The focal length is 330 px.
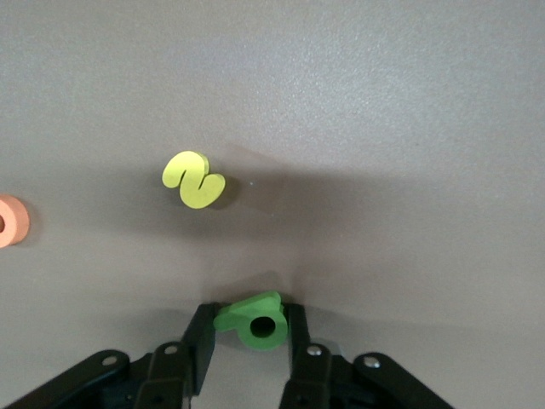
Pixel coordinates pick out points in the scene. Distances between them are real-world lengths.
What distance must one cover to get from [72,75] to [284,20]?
0.096 meters

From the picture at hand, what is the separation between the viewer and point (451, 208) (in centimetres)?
14.1

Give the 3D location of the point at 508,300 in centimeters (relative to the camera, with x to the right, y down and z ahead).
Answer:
(10.5, 4.2, 14.6)

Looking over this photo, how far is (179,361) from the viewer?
4.37 inches

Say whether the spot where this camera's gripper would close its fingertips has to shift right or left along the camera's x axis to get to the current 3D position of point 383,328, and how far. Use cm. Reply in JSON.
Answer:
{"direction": "right", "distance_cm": 6.2}

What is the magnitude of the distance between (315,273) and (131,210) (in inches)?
3.56

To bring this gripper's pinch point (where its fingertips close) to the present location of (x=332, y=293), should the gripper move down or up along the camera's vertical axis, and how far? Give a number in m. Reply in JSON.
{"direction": "up", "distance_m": 0.019}

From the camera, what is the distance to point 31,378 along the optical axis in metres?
0.174

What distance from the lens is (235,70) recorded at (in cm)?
13.9

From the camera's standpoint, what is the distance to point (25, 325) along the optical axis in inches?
6.64

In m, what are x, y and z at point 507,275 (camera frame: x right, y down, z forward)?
(0.103, 0.031, 0.144)

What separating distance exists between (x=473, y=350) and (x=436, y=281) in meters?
0.039

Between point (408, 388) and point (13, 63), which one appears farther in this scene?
point (13, 63)

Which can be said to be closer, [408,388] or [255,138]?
[408,388]

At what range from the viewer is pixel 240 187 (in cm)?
14.7

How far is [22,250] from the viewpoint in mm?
162

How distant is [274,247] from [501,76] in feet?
0.385

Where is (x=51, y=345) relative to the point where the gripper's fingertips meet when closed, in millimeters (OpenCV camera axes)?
(-105, 13, 6)

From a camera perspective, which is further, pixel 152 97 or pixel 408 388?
pixel 152 97

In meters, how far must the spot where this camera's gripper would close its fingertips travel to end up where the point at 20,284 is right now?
0.120

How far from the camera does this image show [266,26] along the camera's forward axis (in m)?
0.135

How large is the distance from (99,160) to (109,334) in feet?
0.286

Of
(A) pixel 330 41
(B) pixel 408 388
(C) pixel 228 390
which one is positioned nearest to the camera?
(B) pixel 408 388

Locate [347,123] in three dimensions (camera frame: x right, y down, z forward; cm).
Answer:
(3.1, -3.5, 13.9)

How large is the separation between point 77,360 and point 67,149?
0.356ft

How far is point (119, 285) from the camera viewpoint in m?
0.160

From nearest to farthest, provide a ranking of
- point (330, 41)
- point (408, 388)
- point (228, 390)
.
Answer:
point (408, 388)
point (330, 41)
point (228, 390)
